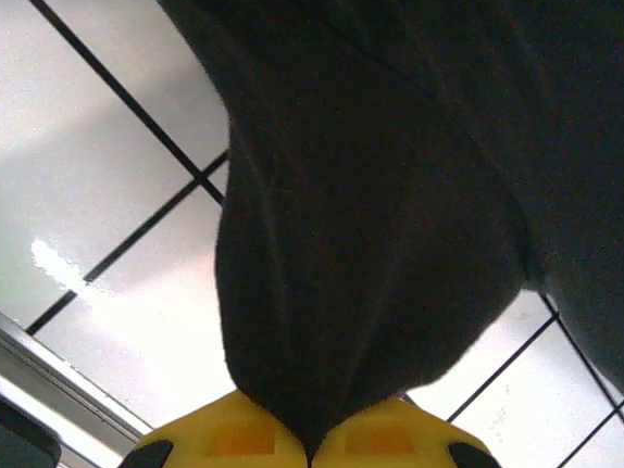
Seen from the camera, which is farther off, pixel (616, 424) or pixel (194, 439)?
pixel (616, 424)

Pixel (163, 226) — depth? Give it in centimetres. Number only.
18.2

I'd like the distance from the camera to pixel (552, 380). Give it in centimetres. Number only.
27.1

